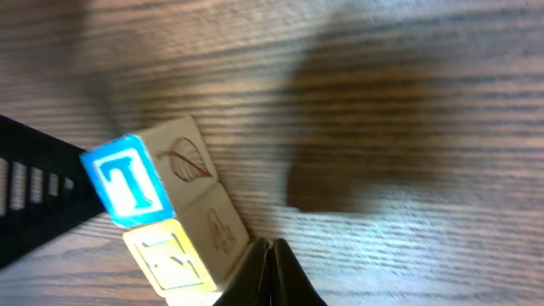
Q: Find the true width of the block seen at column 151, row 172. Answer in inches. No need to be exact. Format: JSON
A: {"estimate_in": 1}
